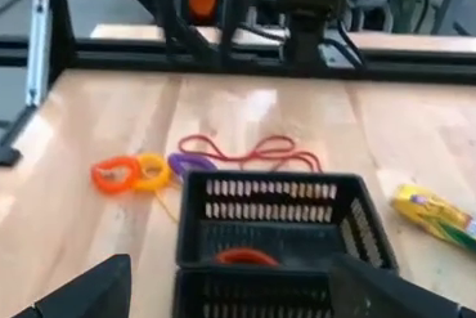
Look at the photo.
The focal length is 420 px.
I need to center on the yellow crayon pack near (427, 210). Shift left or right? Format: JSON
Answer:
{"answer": "right"}
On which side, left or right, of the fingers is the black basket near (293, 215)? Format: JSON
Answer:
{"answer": "right"}
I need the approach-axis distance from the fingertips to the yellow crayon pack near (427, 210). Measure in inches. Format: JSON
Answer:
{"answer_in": 9.9}
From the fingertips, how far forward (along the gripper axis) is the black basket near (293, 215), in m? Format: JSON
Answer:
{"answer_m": 0.262}
